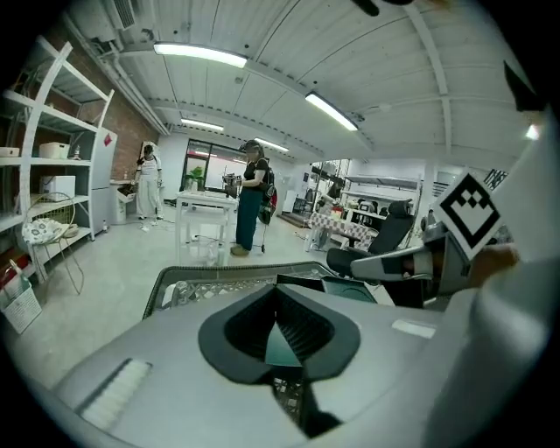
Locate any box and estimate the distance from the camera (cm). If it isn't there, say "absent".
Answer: (350, 289), 32 centimeters
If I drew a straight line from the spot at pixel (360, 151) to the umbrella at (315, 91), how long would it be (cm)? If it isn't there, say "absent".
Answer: absent
